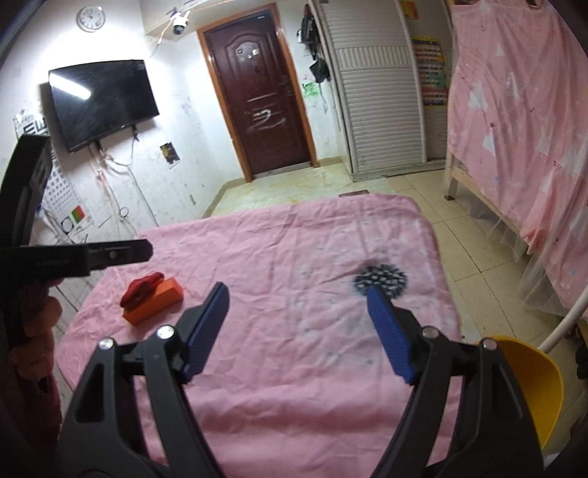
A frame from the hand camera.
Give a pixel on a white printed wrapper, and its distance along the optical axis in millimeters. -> No white printed wrapper in view, so I can't say.
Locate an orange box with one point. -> (x=154, y=301)
